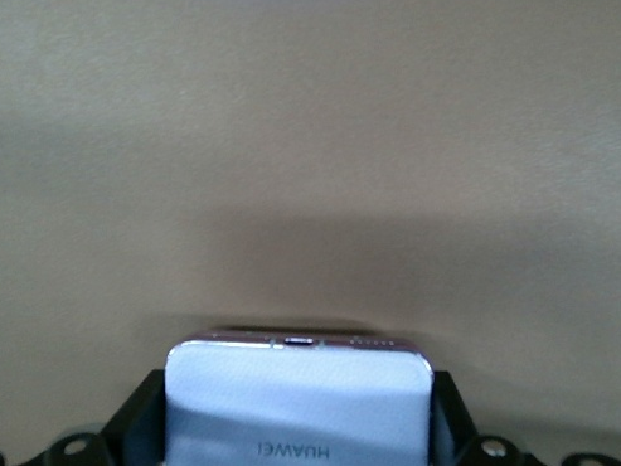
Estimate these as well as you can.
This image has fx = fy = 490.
The depth of point x=30, y=266 exceeds that of the pale lavender phone at x=296, y=437 by 2.4 centimeters.
Measured from the camera, point x=435, y=125 is 15.4 centimeters away.
The camera is separated from point x=263, y=119 by 15.5 centimeters.
The camera sees point x=350, y=108 at a depth of 15.4 centimeters.
The distance between the lens and point x=144, y=403 is 13.5 centimeters.
Point x=558, y=144 is at a depth of 15.4 centimeters.
